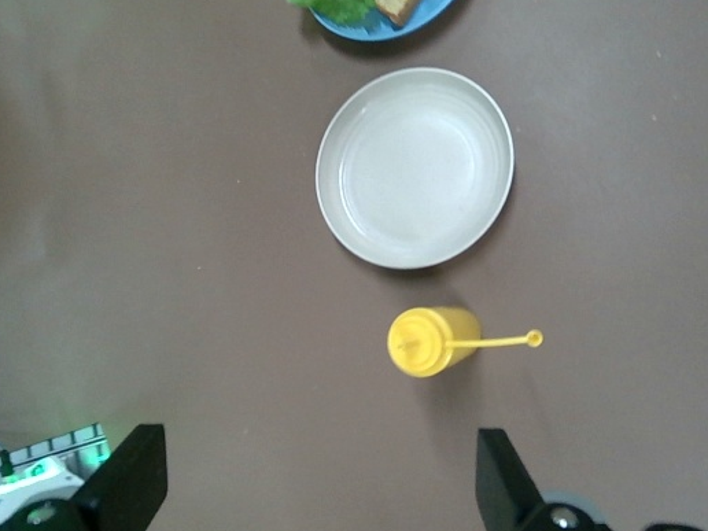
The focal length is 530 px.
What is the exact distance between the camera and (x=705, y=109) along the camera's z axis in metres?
0.438

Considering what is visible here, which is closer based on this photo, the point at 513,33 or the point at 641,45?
the point at 641,45

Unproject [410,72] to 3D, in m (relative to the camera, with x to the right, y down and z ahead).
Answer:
(0.056, -0.192, 0.517)

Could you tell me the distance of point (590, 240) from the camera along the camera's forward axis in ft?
1.522

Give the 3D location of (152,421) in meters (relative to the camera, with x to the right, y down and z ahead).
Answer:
(-0.243, 0.189, 0.649)

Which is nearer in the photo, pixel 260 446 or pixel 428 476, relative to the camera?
pixel 428 476

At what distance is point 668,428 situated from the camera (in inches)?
16.83

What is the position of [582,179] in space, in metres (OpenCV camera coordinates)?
(0.206, -0.078, 0.471)

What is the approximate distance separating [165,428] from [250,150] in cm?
33.7

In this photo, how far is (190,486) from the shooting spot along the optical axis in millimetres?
602

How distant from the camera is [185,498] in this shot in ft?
1.979

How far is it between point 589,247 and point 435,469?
0.247 m

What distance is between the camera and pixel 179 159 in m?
0.652

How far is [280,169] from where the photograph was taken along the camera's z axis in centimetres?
59.5

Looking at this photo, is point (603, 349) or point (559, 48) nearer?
point (603, 349)

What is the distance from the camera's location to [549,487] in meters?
0.458

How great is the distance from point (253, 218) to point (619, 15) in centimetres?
41.9

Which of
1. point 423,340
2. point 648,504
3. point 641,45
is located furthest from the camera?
point 641,45

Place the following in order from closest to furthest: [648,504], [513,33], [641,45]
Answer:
1. [648,504]
2. [641,45]
3. [513,33]

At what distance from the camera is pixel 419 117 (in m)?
0.531

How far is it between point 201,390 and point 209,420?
35mm

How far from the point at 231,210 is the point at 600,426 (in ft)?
1.432

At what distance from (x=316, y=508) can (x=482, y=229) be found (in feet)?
1.059
